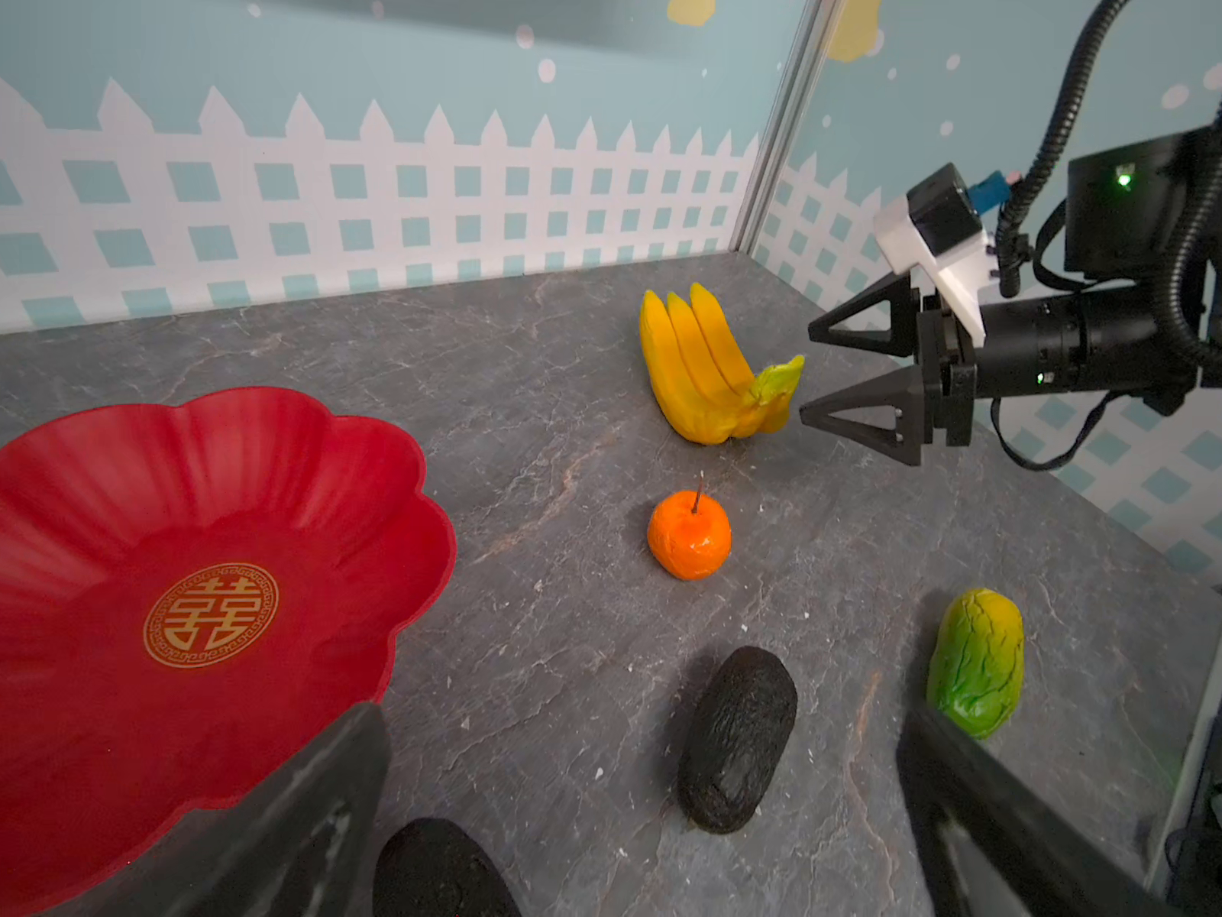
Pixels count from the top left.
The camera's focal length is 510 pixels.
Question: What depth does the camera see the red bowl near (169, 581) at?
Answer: roughly 29.1 cm

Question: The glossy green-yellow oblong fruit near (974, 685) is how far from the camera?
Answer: roughly 32.1 cm

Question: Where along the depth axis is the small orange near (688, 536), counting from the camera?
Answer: roughly 35.3 cm

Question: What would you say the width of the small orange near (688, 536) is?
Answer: roughly 5.8 cm

